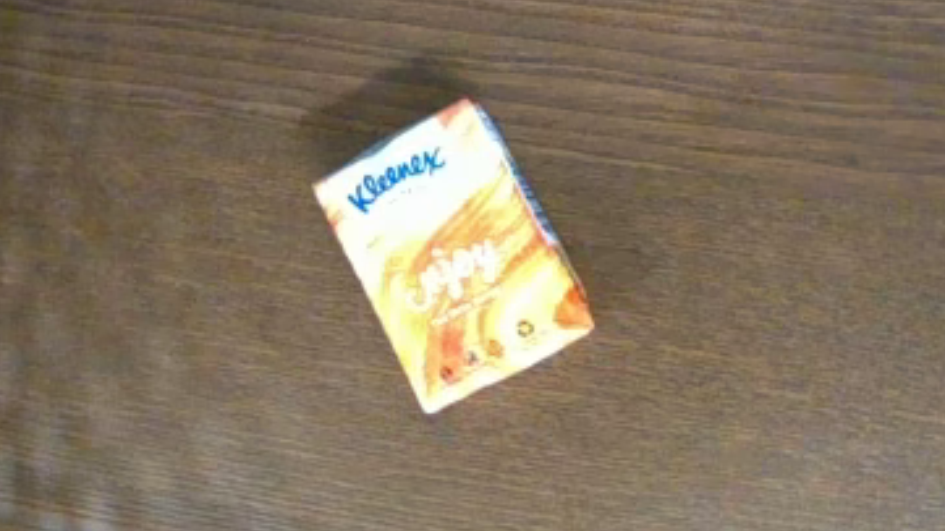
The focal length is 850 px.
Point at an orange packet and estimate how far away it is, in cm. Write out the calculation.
Position in the image: (430, 205)
Opposite edges: (397, 137), (514, 371)
Size in pixels = sqrt((514 - 397)**2 + (371 - 137)**2) = 262 px
Real size ~ 7.3 cm
Distance = focal length * real size / size in pixels = 850 * 7.3 / 262 = 23.7 cm
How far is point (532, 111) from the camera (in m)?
0.257
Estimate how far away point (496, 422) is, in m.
0.265
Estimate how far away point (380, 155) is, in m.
0.239
